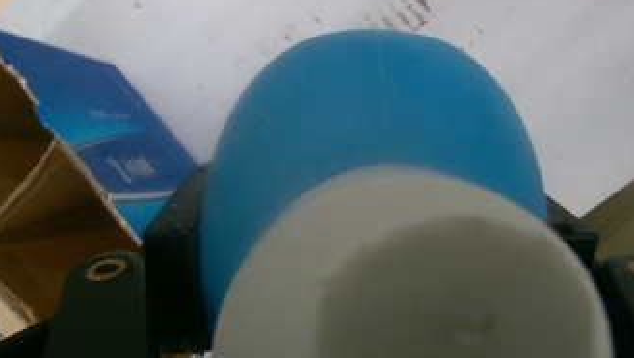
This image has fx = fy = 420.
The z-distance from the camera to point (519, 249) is 6.2 cm.
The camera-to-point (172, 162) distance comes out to 35.6 cm.
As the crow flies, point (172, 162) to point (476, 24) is 29.3 cm.
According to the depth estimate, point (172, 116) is 40.1 cm from the camera.
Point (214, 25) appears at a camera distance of 38.6 cm.
